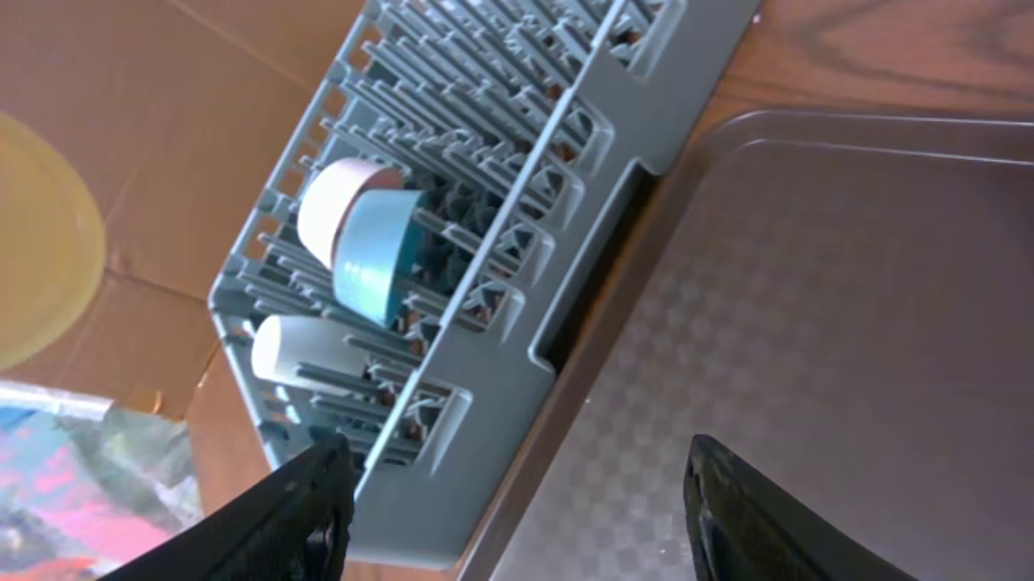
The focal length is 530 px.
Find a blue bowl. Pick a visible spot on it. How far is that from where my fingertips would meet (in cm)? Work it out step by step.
Where the fingertips would meet: at (511, 480), depth ~ 9.5 cm
Blue bowl: at (378, 242), depth ~ 38.6 cm
Forward = object depth - fingertip depth = 38.6 - 9.5 = 29.1 cm
Right of the fingertips ~ -9.8 cm
Down from the fingertips ~ -6.8 cm
Distance = sqrt(forward**2 + right**2 + down**2) = sqrt(29.1**2 + (-9.8)**2 + (-6.8)**2) = 31.4 cm
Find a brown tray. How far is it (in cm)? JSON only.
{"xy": [824, 284], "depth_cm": 26.4}
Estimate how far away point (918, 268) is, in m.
0.24
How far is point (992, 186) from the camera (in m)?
0.23
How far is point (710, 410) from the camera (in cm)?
28.1
